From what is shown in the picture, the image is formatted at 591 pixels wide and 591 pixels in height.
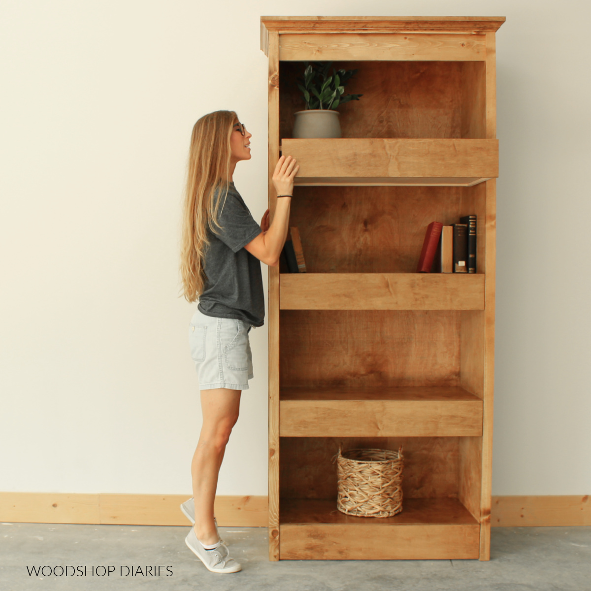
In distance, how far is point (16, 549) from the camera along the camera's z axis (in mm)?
2240

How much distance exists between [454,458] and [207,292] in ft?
4.34

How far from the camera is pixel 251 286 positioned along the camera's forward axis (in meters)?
2.05

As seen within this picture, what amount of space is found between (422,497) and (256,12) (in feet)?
7.29

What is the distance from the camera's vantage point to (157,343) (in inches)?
97.6

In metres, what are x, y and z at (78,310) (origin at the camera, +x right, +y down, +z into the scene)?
(-0.97, 0.06, 2.48)

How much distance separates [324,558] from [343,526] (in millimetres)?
143

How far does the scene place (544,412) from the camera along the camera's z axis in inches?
97.8

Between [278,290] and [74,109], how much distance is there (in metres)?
1.24

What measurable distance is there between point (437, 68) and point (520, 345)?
4.11 ft

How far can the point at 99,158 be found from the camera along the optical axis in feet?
7.96

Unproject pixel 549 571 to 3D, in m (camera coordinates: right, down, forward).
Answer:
(0.94, 1.02, 2.06)

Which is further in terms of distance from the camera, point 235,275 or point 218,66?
point 218,66

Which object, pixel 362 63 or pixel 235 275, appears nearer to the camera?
pixel 235 275

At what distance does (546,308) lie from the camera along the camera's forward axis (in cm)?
246

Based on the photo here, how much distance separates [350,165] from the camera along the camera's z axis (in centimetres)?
202

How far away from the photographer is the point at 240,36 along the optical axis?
2.39 meters

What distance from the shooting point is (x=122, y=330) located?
2.48m

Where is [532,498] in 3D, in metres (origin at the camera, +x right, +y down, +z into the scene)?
(1.05, 0.90, 2.46)

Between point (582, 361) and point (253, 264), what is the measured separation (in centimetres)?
153
